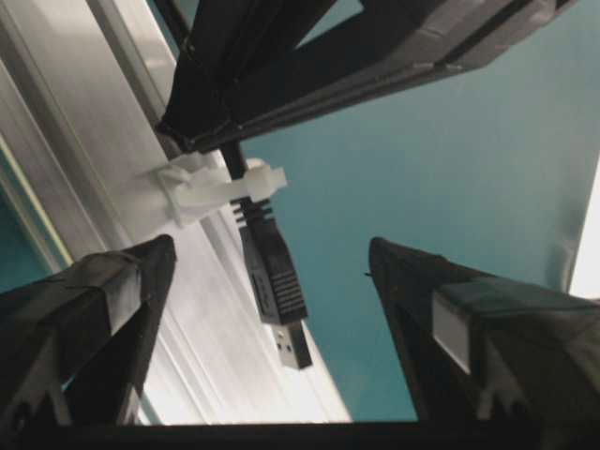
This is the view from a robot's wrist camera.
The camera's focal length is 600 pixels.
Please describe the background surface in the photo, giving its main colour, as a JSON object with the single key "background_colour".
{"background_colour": "teal"}
dist the plug at pixel (x=277, y=292) to point (x=20, y=325)?
They're about 2.7 in apart.
Point (x=464, y=22) closer than 8 in to the lens?
yes
In this image, which is closer: the plug at pixel (x=277, y=292) or point (x=20, y=325)?
Point (x=20, y=325).
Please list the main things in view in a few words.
Black gripper, USB connector with cable, white clip, metal rail
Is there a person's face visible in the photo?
No, there is no person's face visible in the photo.
